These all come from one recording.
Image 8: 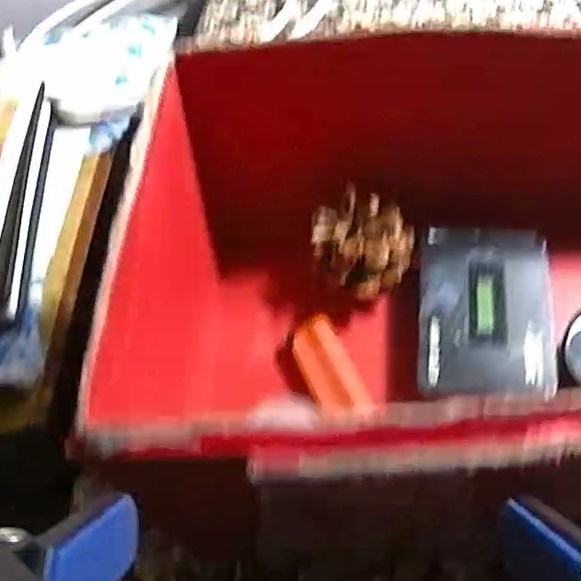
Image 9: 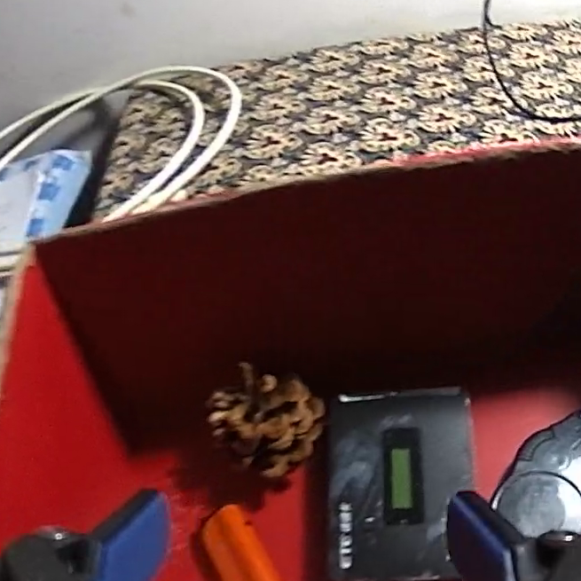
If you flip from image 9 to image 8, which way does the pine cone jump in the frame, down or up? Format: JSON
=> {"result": "up"}
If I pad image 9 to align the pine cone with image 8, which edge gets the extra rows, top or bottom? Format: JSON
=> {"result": "bottom"}
